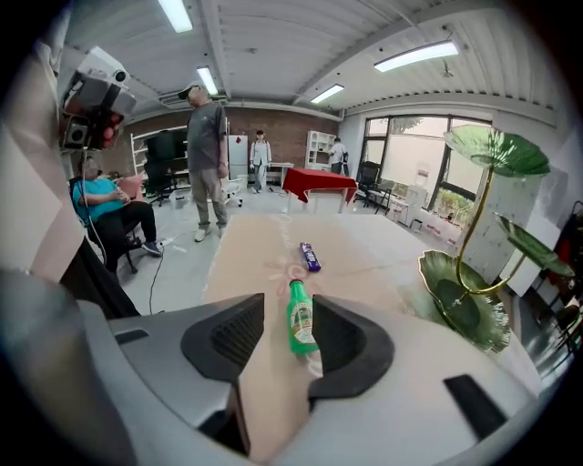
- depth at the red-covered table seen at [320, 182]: 5ft
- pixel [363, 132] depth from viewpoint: 12ft
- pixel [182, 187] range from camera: 12ft
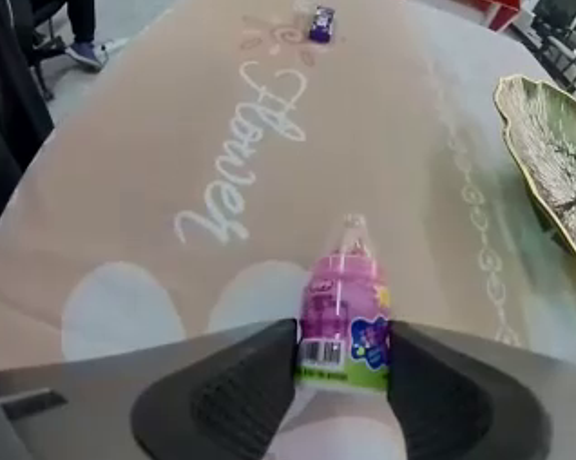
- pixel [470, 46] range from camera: 1ft
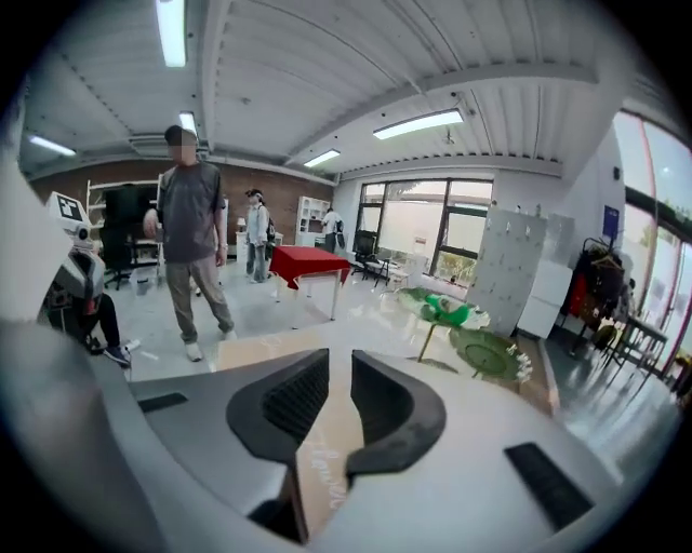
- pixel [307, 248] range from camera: 7ft
